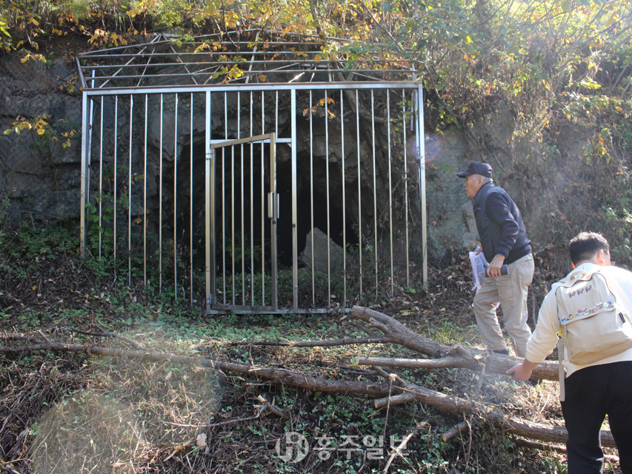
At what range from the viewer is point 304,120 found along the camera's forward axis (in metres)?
7.79

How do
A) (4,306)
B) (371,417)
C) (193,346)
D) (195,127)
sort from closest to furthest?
1. (371,417)
2. (193,346)
3. (4,306)
4. (195,127)

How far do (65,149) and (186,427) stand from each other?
19.2ft

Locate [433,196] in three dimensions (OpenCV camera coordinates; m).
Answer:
(1.76, -0.60, 7.09)

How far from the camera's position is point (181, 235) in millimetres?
8101

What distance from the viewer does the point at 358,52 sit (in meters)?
6.11

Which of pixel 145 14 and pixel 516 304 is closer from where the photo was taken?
pixel 516 304

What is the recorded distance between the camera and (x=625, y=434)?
241 centimetres

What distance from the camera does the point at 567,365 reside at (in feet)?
8.54

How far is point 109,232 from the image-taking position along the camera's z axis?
699cm

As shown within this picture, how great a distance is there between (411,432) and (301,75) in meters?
5.30

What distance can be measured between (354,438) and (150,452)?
142 centimetres

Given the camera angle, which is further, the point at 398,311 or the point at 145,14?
the point at 145,14

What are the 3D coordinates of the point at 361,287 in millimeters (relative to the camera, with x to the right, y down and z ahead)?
(631, 706, 6612)

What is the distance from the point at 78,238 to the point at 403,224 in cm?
475

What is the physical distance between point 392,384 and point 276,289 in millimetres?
3005

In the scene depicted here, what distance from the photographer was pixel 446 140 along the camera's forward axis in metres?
7.25

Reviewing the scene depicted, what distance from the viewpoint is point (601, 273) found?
2.49m

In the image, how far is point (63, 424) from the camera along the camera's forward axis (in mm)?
3514

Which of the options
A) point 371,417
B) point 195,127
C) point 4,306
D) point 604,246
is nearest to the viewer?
point 604,246

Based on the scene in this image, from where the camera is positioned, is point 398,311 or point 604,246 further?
point 398,311

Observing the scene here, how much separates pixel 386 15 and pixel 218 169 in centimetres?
365

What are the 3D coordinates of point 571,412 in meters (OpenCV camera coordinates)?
(1.41, 0.97, 2.59)
